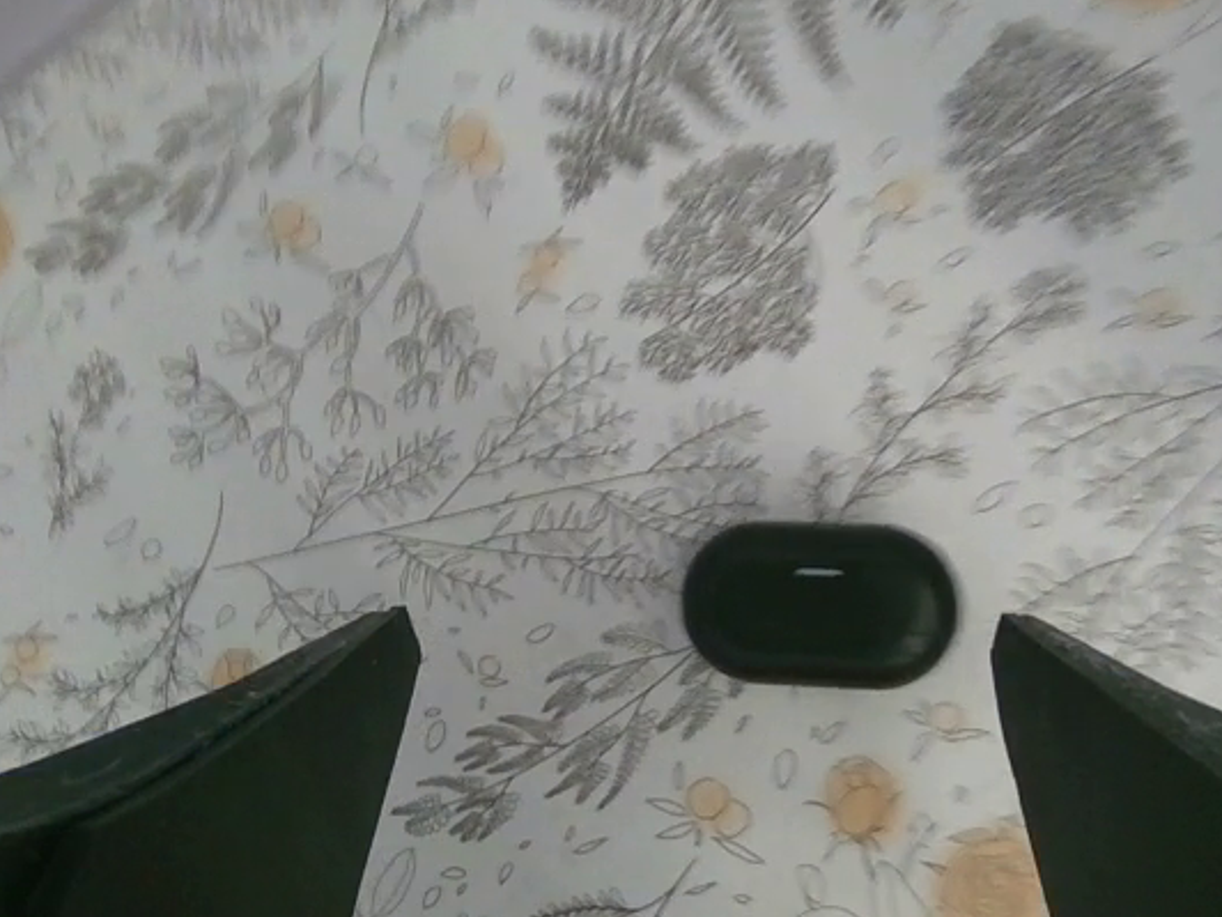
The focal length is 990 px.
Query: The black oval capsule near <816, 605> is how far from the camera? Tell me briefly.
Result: Around 23.3 cm.
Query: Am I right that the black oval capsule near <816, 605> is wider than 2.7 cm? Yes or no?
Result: yes
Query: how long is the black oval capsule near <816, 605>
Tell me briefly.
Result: Looks like 6.6 cm.
